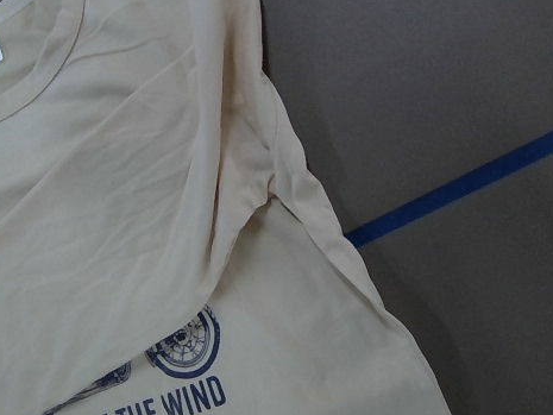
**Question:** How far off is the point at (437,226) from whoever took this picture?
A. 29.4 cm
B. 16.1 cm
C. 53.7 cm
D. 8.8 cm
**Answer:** A.

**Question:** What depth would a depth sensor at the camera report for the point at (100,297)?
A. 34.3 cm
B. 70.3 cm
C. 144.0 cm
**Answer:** A.

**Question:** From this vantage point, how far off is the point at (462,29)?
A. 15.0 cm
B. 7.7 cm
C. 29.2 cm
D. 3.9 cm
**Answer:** C.

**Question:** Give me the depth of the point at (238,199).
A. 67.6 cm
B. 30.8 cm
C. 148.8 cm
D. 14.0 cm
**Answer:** B.

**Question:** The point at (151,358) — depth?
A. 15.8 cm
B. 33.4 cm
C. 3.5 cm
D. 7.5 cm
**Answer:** B.

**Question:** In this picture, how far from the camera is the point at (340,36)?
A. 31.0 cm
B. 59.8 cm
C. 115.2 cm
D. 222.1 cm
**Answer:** A.

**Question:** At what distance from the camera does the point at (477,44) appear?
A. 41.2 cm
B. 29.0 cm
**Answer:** B.

